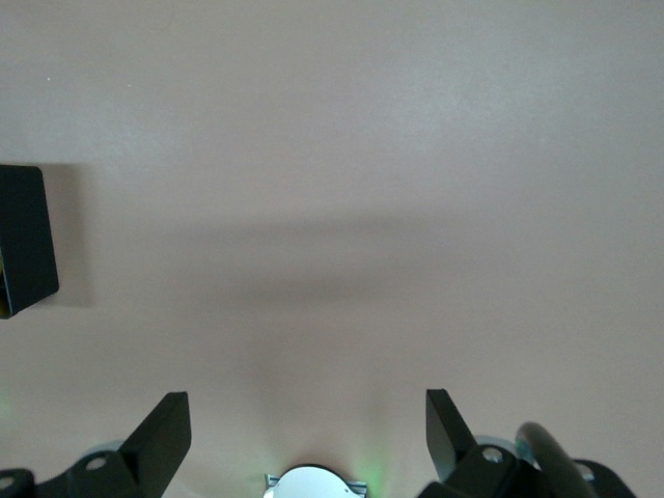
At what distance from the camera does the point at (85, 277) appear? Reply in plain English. Close to 0.707 metres.
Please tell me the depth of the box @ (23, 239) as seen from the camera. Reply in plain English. Estimated at 0.631 metres.
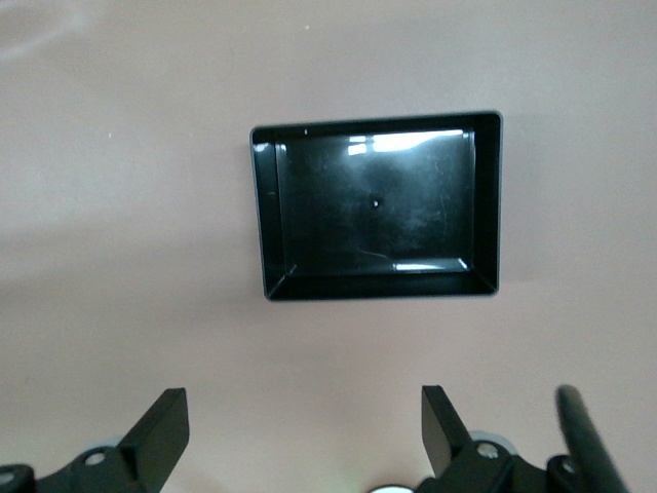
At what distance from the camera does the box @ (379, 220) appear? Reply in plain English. Close to 0.630 metres.
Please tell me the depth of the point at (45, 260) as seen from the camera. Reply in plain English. Estimated at 0.703 metres.
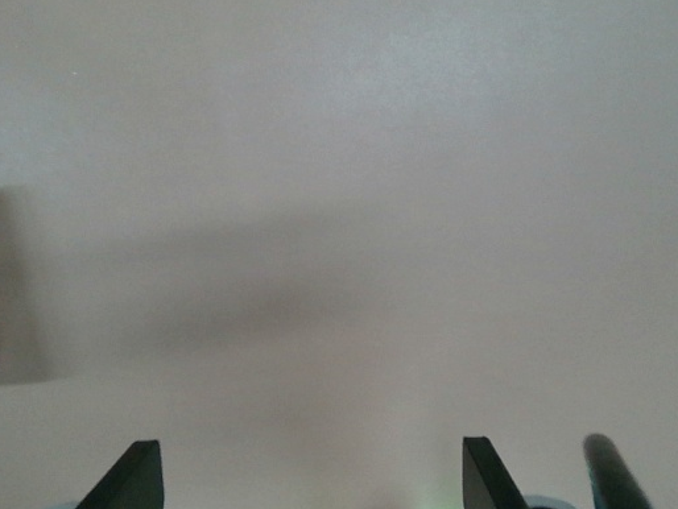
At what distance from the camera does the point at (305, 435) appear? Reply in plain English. Close to 0.688 metres.
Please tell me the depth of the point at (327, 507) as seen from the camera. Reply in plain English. Estimated at 0.715 metres.
